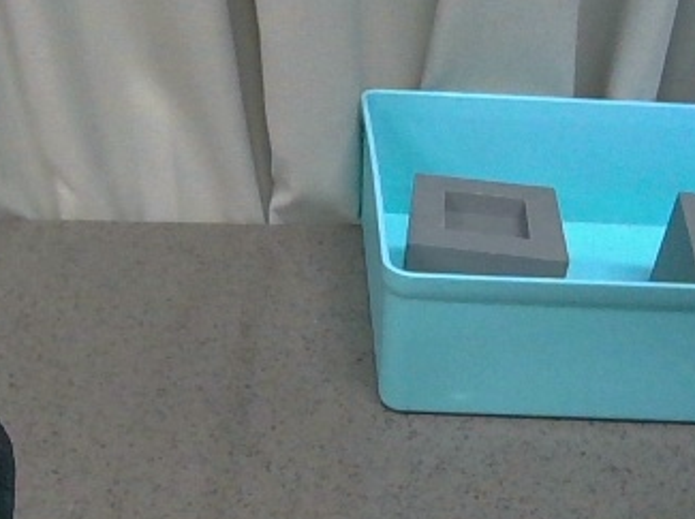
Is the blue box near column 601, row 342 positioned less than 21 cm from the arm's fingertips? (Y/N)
N
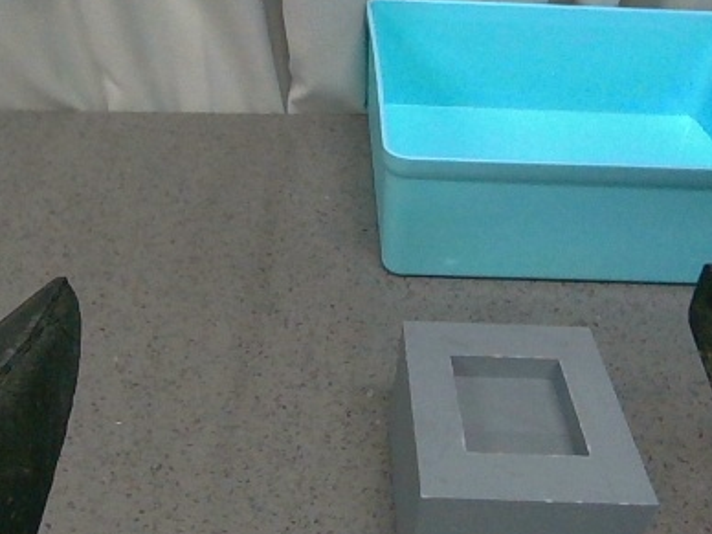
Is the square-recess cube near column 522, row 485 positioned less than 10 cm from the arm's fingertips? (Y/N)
N
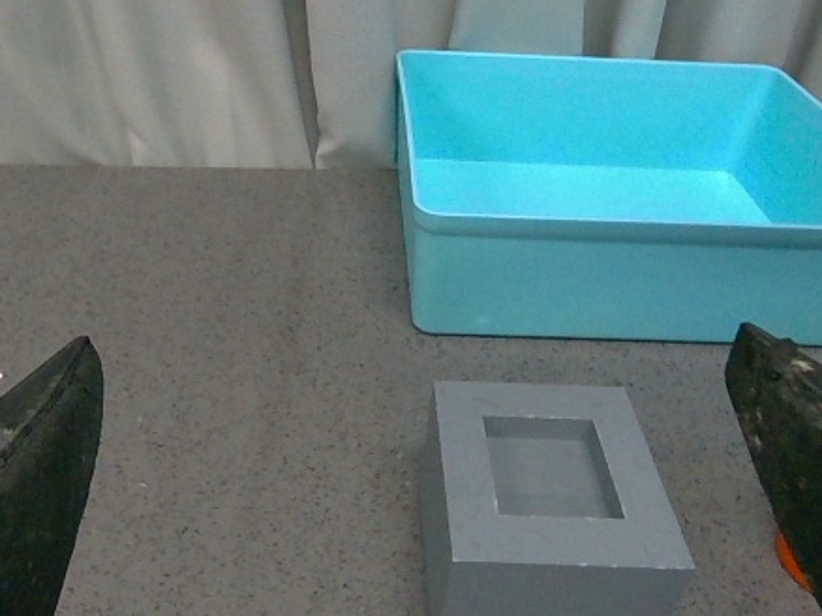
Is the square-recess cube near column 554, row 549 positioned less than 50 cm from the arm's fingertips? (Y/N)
Y
